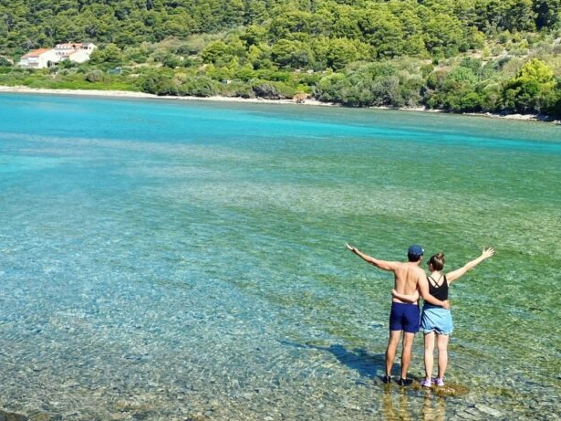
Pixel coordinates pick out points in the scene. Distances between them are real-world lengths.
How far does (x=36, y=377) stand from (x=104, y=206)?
13.3 meters

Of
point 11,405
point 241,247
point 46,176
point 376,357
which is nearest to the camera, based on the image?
point 11,405

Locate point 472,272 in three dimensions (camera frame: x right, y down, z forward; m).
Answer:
(4.18, 1.34, 15.56)

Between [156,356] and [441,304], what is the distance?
13.5 feet

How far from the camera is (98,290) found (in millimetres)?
13397

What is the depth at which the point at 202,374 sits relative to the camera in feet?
31.8

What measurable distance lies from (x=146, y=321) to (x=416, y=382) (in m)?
4.64

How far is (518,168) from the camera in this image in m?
36.2

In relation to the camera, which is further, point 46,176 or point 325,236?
point 46,176

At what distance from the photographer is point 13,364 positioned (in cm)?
973

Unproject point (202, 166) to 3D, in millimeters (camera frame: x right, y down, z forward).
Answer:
(-3638, -2059, 33207)

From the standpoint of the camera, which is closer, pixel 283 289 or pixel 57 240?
pixel 283 289

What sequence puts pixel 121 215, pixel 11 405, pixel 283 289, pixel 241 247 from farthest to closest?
pixel 121 215
pixel 241 247
pixel 283 289
pixel 11 405

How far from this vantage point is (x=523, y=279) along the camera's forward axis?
15185mm

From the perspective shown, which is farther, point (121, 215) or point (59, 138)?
point (59, 138)

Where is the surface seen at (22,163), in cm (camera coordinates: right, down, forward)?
(-1179, -213, 3222)

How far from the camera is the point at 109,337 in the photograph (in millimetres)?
10980

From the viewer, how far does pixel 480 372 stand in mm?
10035

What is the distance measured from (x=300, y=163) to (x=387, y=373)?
2648 cm

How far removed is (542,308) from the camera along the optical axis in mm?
13193

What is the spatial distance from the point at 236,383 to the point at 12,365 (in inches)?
121

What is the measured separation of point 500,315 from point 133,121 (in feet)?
176

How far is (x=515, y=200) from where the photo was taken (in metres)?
26.1
